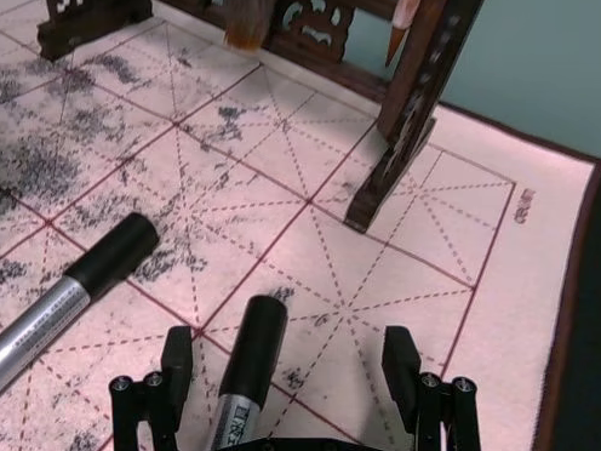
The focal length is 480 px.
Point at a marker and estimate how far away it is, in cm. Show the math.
Position in the image: (9, 354)
Endpoints: (0, 334), (28, 364)
Size in pixels = √((28 - 0)² + (364 - 334)²) = 41 px
Actual size ≈ 1.6 cm
Distance = focal length · actual size / size in pixels = 480 · 1.6 / 41 = 18.7 cm
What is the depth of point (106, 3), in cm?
35.2
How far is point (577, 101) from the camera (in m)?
0.316
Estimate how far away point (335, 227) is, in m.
0.262
